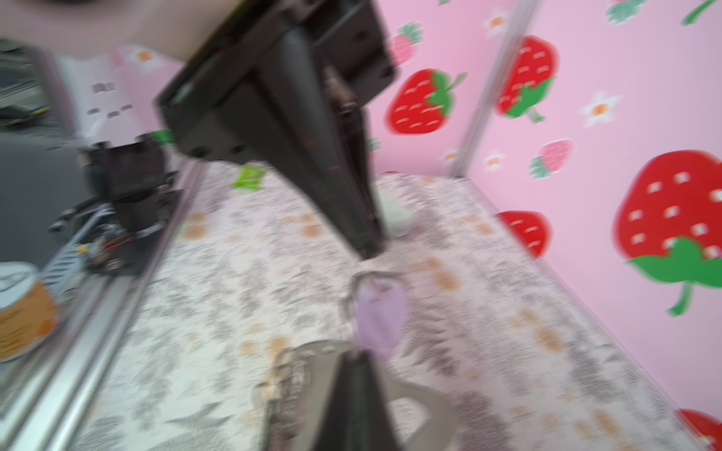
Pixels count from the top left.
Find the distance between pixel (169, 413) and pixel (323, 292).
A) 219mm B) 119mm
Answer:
A
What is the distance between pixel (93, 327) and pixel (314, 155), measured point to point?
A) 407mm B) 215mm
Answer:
A
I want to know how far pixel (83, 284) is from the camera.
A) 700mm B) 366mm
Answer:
B
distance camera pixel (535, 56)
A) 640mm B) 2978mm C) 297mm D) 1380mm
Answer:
A
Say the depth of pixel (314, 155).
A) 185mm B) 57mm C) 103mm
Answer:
C
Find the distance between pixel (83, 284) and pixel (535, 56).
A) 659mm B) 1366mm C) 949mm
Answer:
C
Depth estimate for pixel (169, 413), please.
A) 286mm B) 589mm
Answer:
A
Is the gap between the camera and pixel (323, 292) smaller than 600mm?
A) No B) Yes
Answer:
B
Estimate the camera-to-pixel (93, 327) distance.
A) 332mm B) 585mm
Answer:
A
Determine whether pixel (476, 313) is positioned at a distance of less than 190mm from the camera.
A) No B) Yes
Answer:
A
